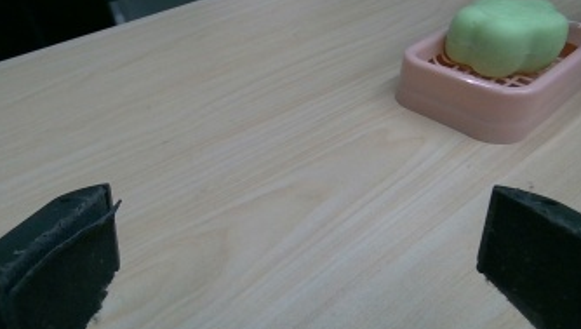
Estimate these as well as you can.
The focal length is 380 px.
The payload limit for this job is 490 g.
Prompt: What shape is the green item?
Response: It has a flower-like shape with rounded lobes.

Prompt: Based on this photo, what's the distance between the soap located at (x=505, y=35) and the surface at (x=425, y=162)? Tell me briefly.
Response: ~9.0 cm

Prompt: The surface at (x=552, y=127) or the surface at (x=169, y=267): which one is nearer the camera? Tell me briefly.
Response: Going with the surface at (x=169, y=267).

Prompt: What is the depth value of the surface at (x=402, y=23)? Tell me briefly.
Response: About 37.9 cm from the camera.

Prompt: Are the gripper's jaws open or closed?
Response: open

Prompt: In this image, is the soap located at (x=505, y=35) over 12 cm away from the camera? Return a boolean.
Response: True

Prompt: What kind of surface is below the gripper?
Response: It is a flat, pale surface with a wood grain pattern.

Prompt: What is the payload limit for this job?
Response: 490 g

